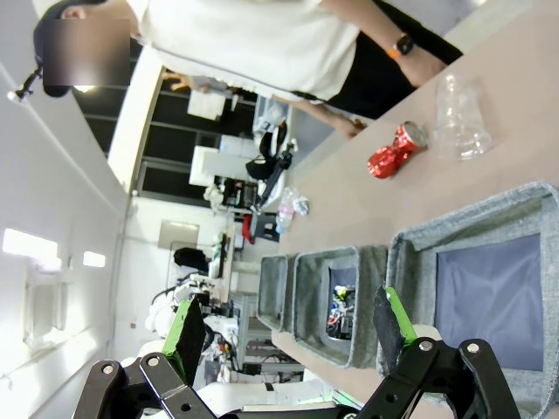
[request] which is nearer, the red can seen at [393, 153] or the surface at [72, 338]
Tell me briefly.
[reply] The nearer one is the red can seen at [393, 153].
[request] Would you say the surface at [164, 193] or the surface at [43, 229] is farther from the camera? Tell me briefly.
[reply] Probably the surface at [164, 193].
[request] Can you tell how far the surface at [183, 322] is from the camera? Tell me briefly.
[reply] 0.12 meters, roughly.
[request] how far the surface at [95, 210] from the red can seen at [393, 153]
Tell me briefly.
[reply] 4.09 meters
